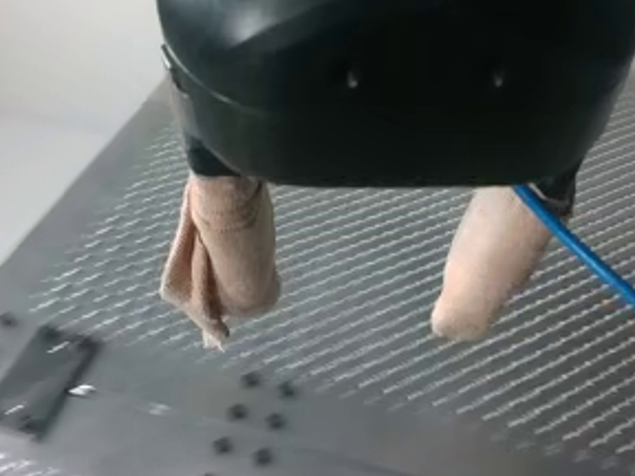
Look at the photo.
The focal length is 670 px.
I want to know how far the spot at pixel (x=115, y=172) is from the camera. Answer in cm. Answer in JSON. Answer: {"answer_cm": 72.3}
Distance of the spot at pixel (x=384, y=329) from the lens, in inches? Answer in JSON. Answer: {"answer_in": 22.9}
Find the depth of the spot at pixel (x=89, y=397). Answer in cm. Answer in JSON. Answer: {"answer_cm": 51.4}
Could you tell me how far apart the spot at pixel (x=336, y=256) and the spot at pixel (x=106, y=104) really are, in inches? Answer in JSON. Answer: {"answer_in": 54.1}
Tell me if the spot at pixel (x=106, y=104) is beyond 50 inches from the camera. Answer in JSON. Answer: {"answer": true}
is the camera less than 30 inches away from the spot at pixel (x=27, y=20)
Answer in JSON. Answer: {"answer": false}
